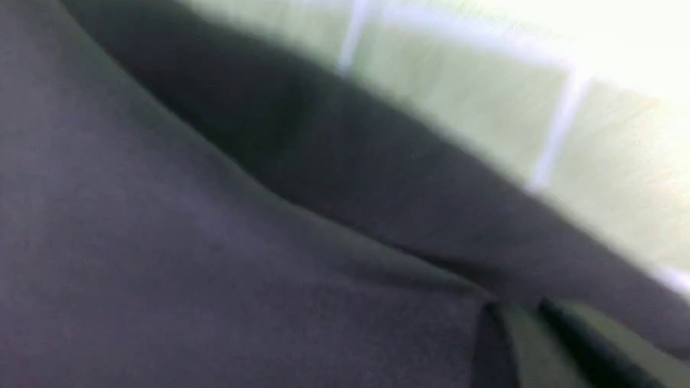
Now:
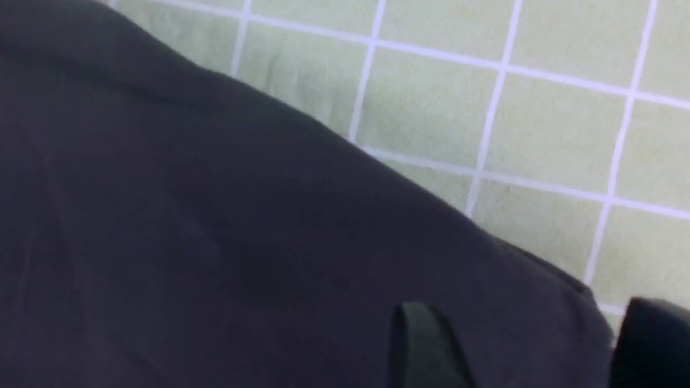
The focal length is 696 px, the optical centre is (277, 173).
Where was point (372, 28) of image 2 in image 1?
out of view
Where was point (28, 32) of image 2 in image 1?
out of view
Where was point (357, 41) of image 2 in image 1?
out of view
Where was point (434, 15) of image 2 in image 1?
out of view
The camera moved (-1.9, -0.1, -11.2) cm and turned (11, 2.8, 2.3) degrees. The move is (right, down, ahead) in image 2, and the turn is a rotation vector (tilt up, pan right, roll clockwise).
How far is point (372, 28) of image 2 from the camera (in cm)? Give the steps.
In image 1: out of view, so can't triangulate
Depth by eye ≈ 24.7 cm
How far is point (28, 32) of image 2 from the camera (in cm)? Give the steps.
In image 1: out of view, so can't triangulate
Depth by eye ≈ 24.1 cm
